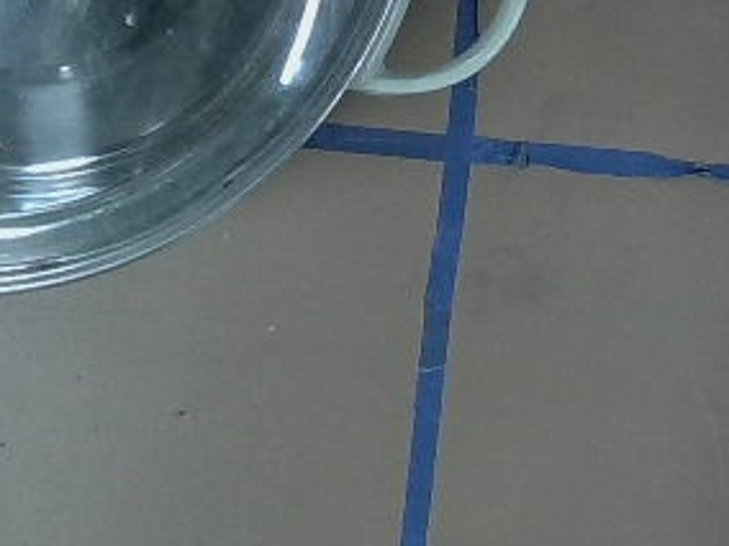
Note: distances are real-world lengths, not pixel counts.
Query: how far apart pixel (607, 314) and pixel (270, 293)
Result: Approx. 5.0 inches.
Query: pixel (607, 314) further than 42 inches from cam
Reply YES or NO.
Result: NO.
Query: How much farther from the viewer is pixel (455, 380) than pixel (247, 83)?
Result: Approx. 5.8 inches.
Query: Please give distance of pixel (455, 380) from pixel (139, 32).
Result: Approx. 7.2 inches.
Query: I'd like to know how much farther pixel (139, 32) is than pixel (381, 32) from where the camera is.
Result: Approx. 2.3 inches.
